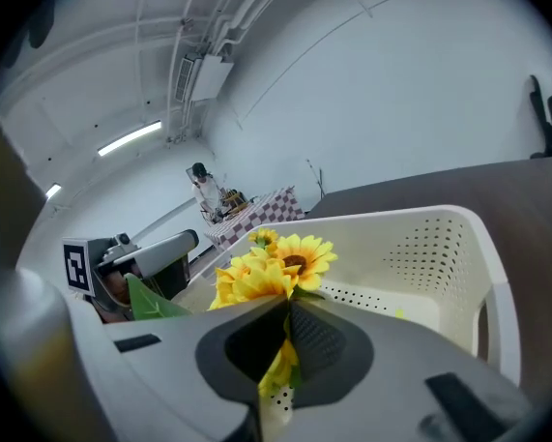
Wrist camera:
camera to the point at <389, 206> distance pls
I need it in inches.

13.9 in

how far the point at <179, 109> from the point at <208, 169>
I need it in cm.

163.5 cm

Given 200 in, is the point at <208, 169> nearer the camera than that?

yep

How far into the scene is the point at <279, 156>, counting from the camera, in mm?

2186 mm

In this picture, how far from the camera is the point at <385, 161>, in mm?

1216 mm

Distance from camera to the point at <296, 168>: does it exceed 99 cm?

yep

